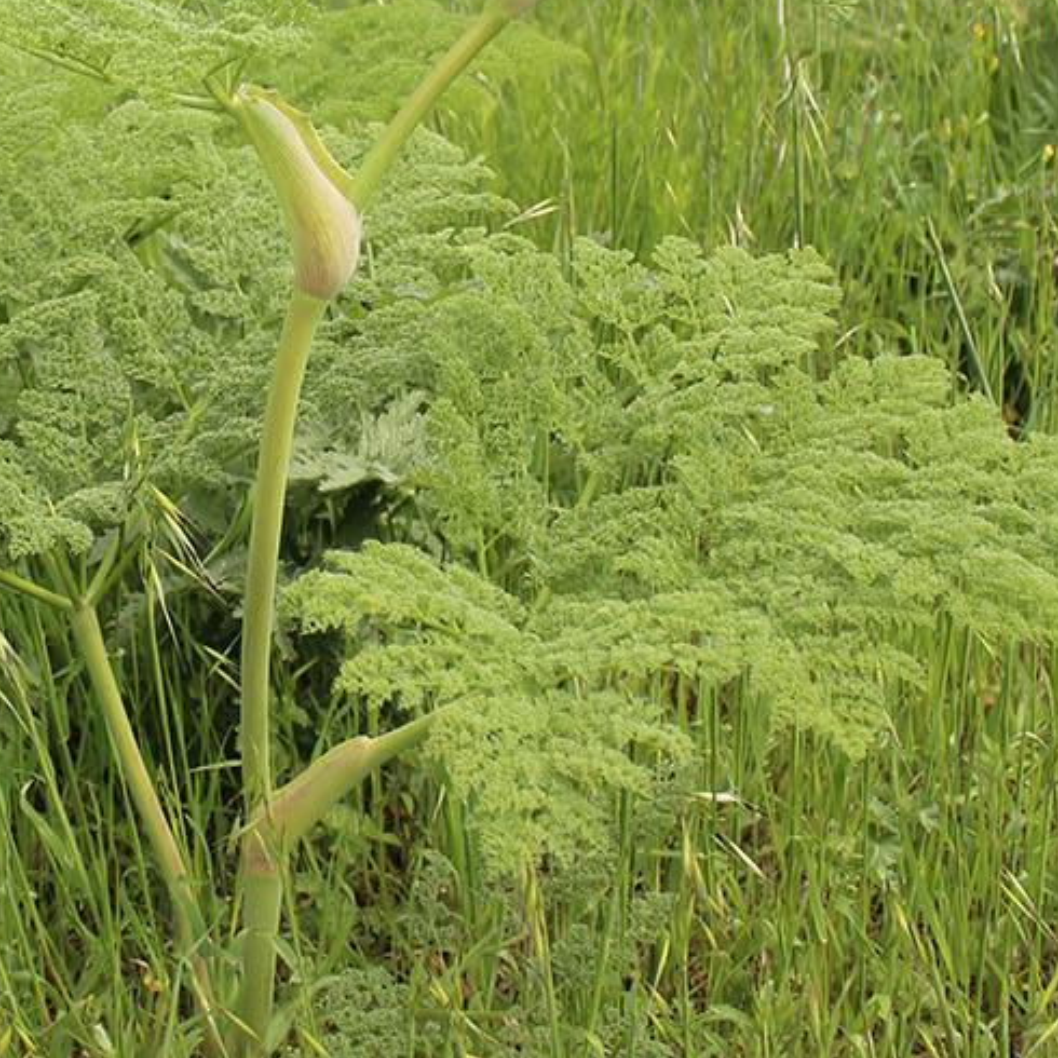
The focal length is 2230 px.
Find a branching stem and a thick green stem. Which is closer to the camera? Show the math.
Branching stem: at (145, 797), depth ~ 120.8 cm
Thick green stem: at (260, 577), depth ~ 109.5 cm
Compare the depths: 109.5 < 120.8
Closer to the camera: thick green stem
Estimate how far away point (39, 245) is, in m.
1.282
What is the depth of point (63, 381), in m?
1.237
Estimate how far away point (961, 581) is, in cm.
104.1
